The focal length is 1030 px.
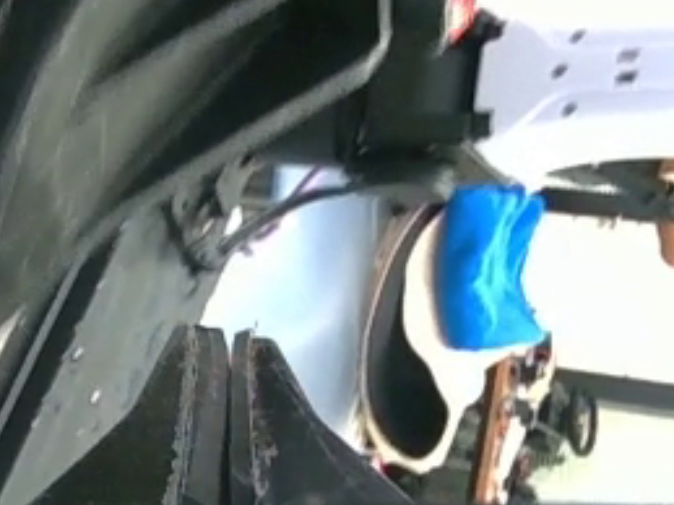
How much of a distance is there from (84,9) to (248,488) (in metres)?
0.063

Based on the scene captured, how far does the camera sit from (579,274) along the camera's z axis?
4.304 m

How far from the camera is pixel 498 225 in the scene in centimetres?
96.1

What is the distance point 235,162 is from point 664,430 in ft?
12.854

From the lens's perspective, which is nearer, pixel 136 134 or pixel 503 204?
pixel 136 134

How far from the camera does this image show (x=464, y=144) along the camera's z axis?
0.476 meters

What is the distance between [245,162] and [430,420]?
0.473 meters

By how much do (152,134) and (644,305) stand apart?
4.293 metres

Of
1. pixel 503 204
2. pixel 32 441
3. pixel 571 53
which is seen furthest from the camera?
pixel 503 204

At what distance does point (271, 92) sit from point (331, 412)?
73.1 cm

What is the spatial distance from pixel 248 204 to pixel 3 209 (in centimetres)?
46.5

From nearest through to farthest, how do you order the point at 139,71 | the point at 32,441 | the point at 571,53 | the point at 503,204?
the point at 139,71
the point at 32,441
the point at 571,53
the point at 503,204

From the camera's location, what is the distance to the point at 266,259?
650mm

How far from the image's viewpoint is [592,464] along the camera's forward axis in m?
4.142

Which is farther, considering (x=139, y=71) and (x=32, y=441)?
(x=32, y=441)

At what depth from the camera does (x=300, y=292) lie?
737mm

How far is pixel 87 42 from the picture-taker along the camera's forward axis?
0.124 metres

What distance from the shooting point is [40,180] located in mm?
133

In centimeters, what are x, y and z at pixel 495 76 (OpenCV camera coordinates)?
(7.2, -8.1, 47.6)

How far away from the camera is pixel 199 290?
53.9 cm

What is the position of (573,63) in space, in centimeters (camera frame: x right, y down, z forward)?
(10.4, -8.4, 45.9)

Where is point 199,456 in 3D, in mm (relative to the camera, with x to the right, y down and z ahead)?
(-13, 19, 94)
